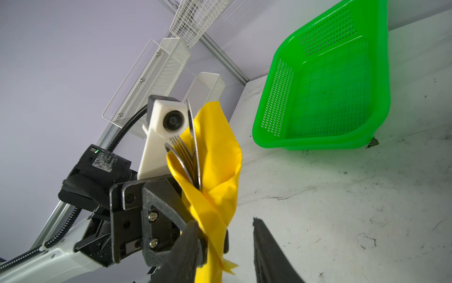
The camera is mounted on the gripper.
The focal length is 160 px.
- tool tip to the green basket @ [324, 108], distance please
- Something like 42.4 cm.
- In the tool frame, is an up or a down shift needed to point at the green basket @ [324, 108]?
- The gripper should go down.
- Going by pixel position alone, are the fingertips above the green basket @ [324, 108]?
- No.
